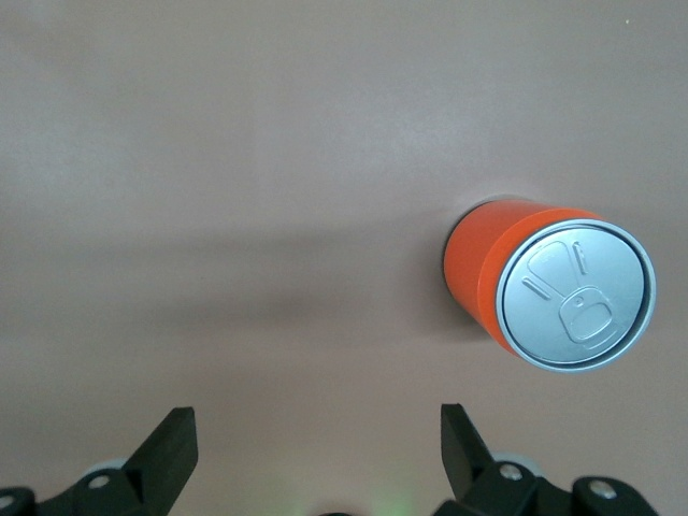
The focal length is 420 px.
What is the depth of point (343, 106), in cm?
57.2
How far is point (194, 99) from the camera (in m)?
0.569
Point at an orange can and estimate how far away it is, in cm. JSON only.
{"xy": [555, 280], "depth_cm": 42.3}
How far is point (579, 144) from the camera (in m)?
0.583
